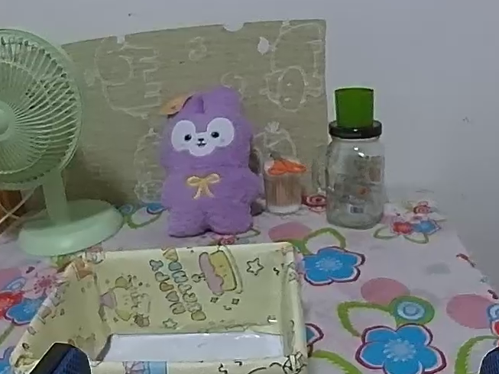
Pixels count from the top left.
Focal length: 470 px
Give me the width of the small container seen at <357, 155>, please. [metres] 0.076 metres
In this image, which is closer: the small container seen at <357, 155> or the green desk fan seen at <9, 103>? the green desk fan
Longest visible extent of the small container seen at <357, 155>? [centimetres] 18.8 centimetres
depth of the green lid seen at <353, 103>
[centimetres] 58.6 centimetres
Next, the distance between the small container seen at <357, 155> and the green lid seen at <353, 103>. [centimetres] 6.8 centimetres
